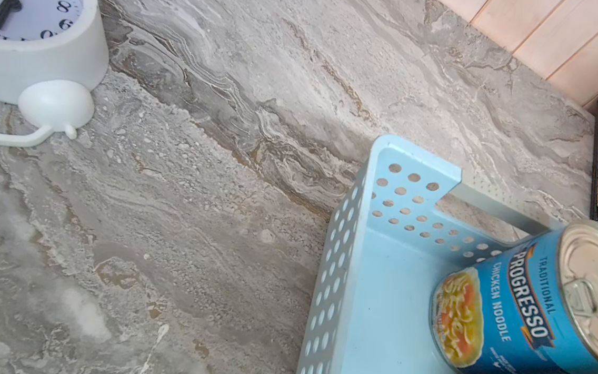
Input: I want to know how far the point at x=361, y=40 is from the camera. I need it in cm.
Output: approx. 37.6 centimetres
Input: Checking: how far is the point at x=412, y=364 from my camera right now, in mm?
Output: approx. 234 millimetres
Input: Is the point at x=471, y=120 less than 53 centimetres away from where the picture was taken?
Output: yes
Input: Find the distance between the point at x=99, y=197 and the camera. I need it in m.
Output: approx. 0.229 metres
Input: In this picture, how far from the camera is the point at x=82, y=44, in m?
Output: approx. 0.235 metres
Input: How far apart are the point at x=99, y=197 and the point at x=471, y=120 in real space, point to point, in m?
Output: approx. 0.351 metres
